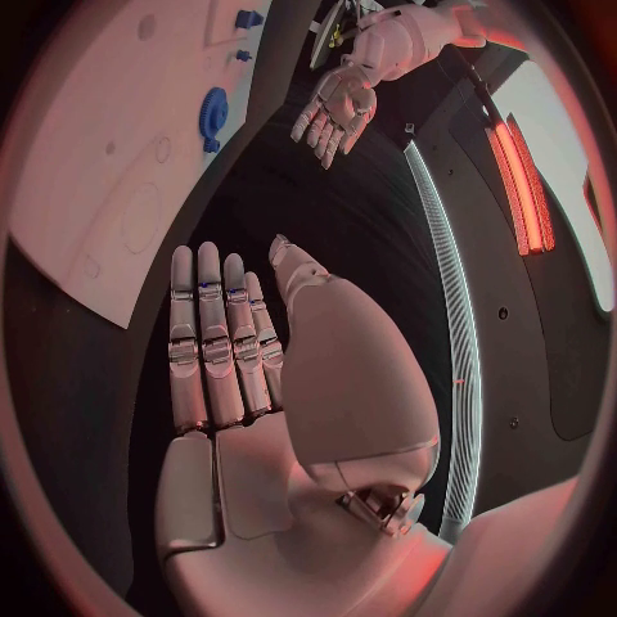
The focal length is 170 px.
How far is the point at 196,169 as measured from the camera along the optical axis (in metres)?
0.202

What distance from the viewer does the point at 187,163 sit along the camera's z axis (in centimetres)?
17.3

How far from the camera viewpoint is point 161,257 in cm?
19.9

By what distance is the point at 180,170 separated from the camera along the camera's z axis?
0.543 feet

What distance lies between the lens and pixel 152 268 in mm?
183

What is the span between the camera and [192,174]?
0.648 ft

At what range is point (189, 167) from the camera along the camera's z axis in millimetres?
184

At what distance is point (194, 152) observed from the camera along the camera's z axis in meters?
0.177
